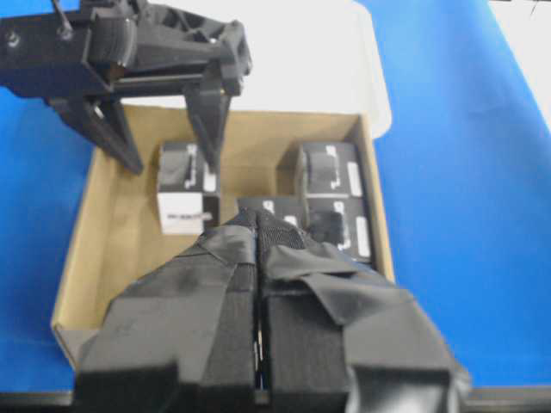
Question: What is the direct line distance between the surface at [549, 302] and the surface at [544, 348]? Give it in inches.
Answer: They're about 1.8 in apart.

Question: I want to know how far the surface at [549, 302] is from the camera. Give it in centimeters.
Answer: Around 48.2 cm.

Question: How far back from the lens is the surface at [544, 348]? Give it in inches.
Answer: 17.9 in from the camera.

